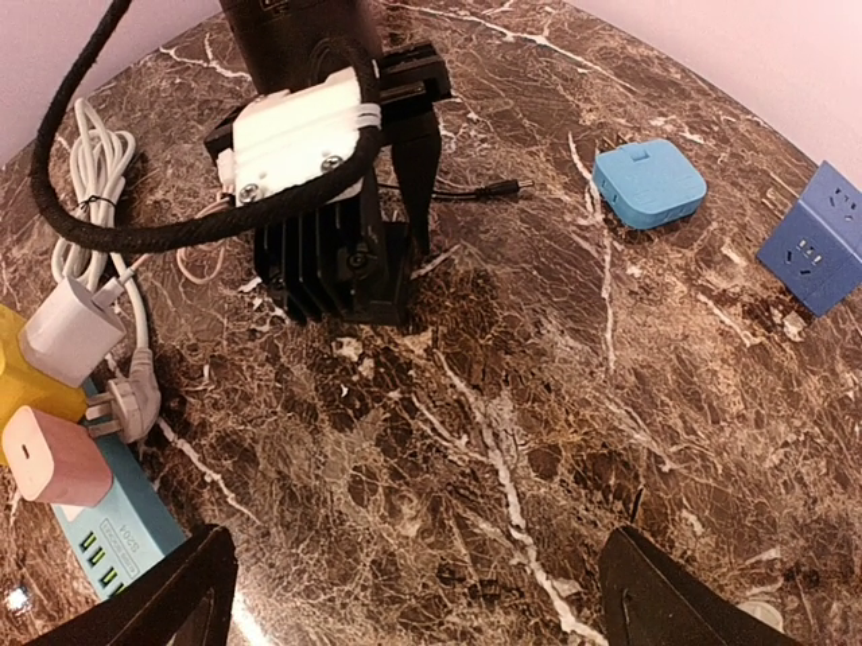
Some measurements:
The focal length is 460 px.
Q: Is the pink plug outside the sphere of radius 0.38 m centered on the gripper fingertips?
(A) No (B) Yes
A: A
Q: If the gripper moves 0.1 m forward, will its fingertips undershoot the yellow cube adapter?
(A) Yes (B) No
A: B
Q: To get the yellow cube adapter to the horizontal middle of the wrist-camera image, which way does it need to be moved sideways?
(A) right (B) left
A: A
